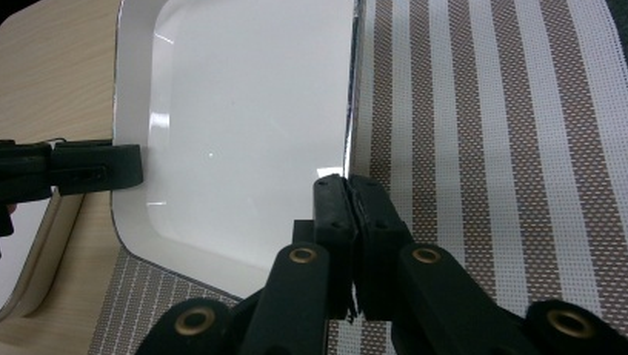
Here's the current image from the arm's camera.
Along the camera's viewing axis, the point at (454, 234) is 15.3 centimeters out.
Along the camera's viewing axis, the point at (203, 266) is 16.2 centimeters out.
Along the camera's viewing axis, the point at (524, 289) is 13.4 centimeters out.
Along the camera's viewing axis, the point at (602, 37) is 15.8 centimeters out.
Along the camera's viewing axis, the point at (541, 145) is 15.1 centimeters out.
Along the camera's viewing axis, the point at (444, 62) is 18.9 centimeters out.
The distance between the lens and the point at (407, 65) is 19.8 centimeters.
